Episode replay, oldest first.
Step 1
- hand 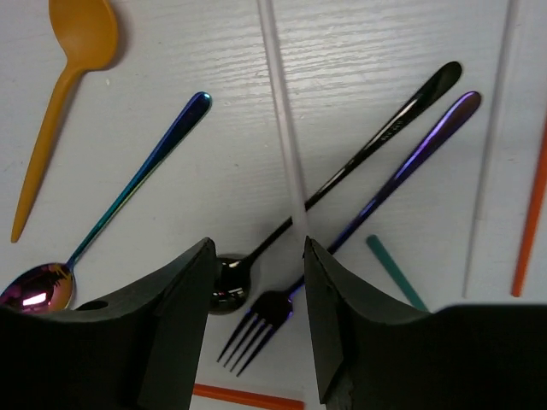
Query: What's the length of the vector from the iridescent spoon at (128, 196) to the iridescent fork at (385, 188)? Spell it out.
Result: Sixteen centimetres.
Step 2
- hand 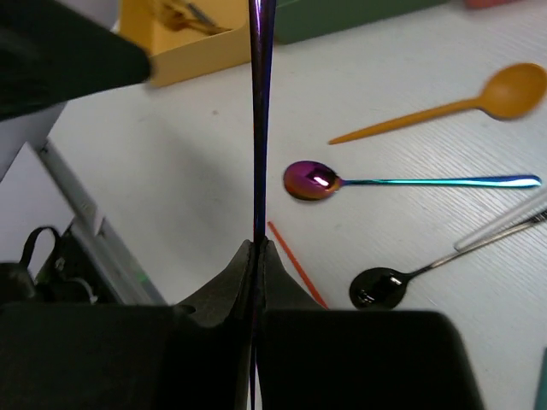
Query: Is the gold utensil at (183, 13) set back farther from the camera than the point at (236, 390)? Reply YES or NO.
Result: YES.
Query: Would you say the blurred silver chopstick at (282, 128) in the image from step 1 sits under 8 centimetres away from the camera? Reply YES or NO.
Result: NO.
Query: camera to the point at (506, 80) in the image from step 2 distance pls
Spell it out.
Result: Twenty-seven centimetres.
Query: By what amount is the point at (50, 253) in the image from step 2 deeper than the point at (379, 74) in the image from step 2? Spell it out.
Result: Seventeen centimetres.
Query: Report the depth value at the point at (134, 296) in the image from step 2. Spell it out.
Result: Forty-two centimetres.
